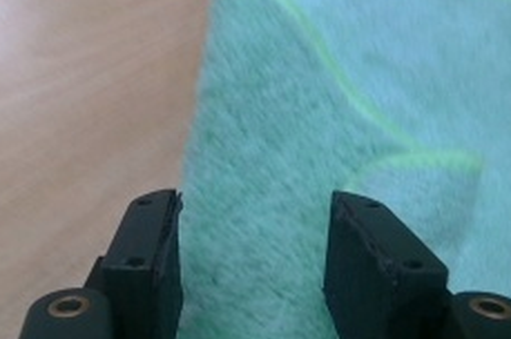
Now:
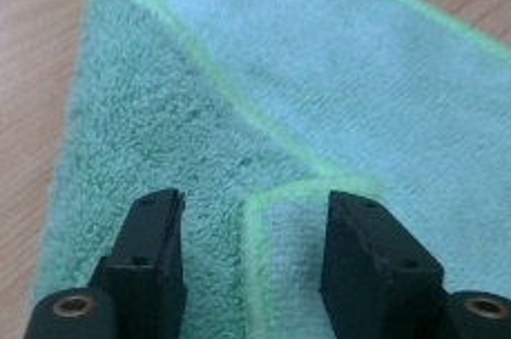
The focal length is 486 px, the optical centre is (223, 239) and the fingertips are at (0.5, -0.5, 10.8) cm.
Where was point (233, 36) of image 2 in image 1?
[348, 25]
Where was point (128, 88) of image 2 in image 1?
[259, 77]
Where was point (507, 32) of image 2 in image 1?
out of view
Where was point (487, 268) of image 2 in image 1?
out of view
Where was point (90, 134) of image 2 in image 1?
[224, 117]
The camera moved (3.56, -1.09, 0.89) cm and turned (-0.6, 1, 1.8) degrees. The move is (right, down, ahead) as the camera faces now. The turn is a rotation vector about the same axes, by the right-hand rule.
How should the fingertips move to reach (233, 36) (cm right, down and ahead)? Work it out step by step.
In image 1: (348, 25)
Lens distortion: small
With the camera's turn undone = (348, 25) rotated by (0.6, -1, -1.8) degrees = (333, 16)
Disparity in x = 333 − 233 = 100 px
Pixels from centre = 333 − 223 = 110 px
Depth = (focal length × move right − pixels from centre × move ahead) ÷ disparity = (486 × 3.56 − 110 × 0.89) ÷ 100 = (1730.16 − 97.9) ÷ 100 = 1632.26 ÷ 100 = 16.3 cm
Right of the camera = (x − centre x) × depth ÷ focal length = (233 − 223) × 16.3 ÷ 486 = 0.3 cm
Down from the camera = (y − centre y) × depth ÷ focal length = (36 − 239) × 16.3 ÷ 486 = -6.8 cm
Offset = (right, down, depth) − fingertips = (0.3, -6.8, 16.3) − (0.5, -0.5, 10.8) = (-0.2, -6.3, 5.5) cm
Is that point where the fingertips would close? no
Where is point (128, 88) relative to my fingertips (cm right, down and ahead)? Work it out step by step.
In image 1: (259, 77)
Lens distortion: small
With the camera's turn undone = (259, 77) rotated by (0.6, -1, -1.8) degrees = (245, 71)
Disparity in x = 245 − 128 = 117 px
Pixels from centre = 245 − 223 = 22 px
Depth = (focal length × move right − pixels from centre × move ahead) ÷ disparity = (486 × 3.56 − 22 × 0.89) ÷ 117 = (1730.16 − 19.58) ÷ 117 = 1710.58 ÷ 117 = 14.6 cm
Right of the camera = (x − centre x) × depth ÷ focal length = (128 − 223) × 14.6 ÷ 486 = -2.9 cm
Down from the camera = (y − centre y) × depth ÷ focal length = (88 − 239) × 14.6 ÷ 486 = -4.5 cm
Offset = (right, down, depth) − fingertips = (-2.9, -4.5, 14.6) − (0.5, -0.5, 10.8) = (-3.4, -4.0, 3.8) cm
Is that point where the fingertips would close? no
